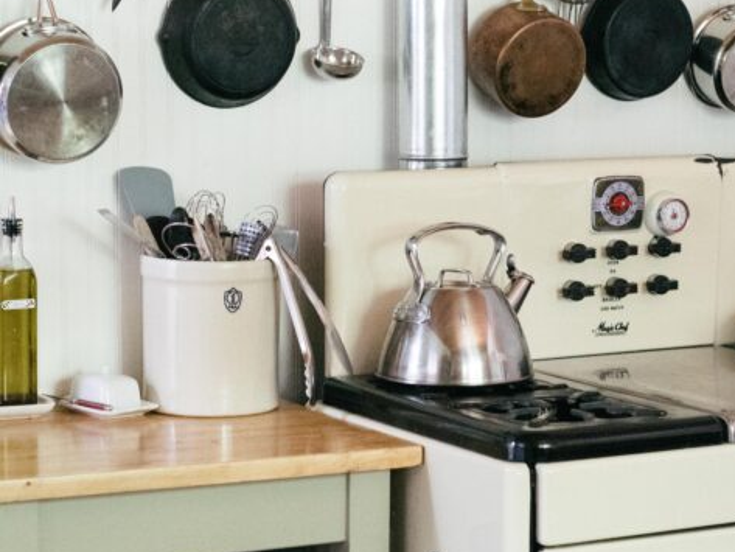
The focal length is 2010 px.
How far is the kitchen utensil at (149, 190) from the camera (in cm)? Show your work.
Edges: (115, 194), (175, 194)
True span ≈ 8.4 cm
Span in pixels = 175 - 115 = 60 px
Distance = focal length * true span / span in pixels = 2010 * 8.4 / 60 = 281.4 cm
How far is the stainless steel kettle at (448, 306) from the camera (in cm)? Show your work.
Edges: (454, 221), (454, 390)
True span ≈ 22.5 cm
Span in pixels = 390 - 221 = 169 px
Distance = focal length * true span / span in pixels = 2010 * 22.5 / 169 = 267.6 cm
